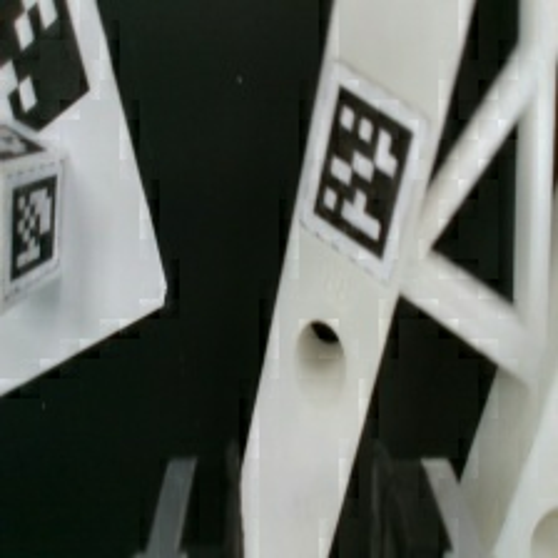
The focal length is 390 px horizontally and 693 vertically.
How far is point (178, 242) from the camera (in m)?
0.151
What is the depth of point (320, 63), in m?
0.129
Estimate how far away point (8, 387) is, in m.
0.179
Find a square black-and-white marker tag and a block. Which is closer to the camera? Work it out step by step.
Square black-and-white marker tag: at (362, 178), depth ~ 10.4 cm
Block: at (31, 173), depth ~ 14.0 cm
Comparison: 10.4 < 14.0
Closer to the camera: square black-and-white marker tag
